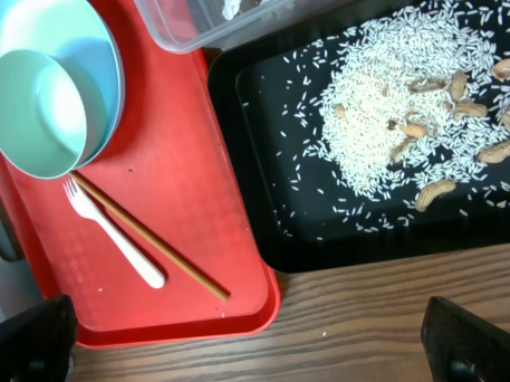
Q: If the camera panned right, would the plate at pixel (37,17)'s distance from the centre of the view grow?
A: yes
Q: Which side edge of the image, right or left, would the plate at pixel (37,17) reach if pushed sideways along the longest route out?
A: right
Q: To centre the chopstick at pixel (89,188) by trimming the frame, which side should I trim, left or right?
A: right
